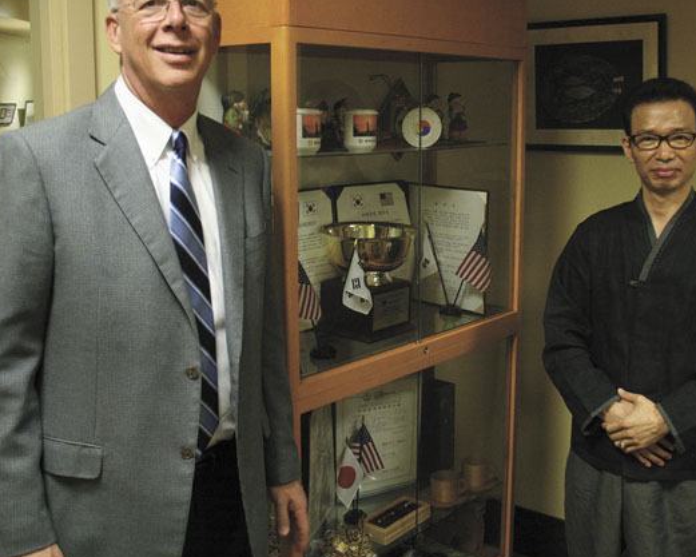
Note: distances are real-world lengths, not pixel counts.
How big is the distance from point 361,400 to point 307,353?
281 millimetres

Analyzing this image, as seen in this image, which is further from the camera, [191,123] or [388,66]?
[388,66]

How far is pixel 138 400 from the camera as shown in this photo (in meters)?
1.40

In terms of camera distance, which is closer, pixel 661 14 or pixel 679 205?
pixel 679 205

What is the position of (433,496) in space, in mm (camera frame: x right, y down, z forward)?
(249, 634, 2514)

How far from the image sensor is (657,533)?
2.05 meters

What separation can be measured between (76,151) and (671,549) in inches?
63.8

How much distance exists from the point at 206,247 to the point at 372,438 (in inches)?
38.6

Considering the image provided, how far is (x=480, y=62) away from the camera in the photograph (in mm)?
2351

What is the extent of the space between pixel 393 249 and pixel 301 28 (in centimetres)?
69

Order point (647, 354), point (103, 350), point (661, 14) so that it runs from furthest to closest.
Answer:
1. point (661, 14)
2. point (647, 354)
3. point (103, 350)

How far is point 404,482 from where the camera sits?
2.41 metres

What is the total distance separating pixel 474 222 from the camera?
2484mm

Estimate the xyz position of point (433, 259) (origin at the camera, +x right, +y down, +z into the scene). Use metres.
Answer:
(0.24, -0.05, 2.41)

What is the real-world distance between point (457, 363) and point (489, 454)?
0.38 metres

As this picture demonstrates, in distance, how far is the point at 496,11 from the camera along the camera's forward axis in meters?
2.31

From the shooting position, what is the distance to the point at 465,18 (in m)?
2.20

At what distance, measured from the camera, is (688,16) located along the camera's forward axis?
8.35ft

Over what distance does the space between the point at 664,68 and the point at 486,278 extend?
0.85 meters

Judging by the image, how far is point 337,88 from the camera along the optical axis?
2.01m

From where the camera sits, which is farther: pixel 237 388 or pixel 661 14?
pixel 661 14

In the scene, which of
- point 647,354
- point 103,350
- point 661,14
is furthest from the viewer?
point 661,14

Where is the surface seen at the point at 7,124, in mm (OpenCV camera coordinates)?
(-817, -369, 2074)
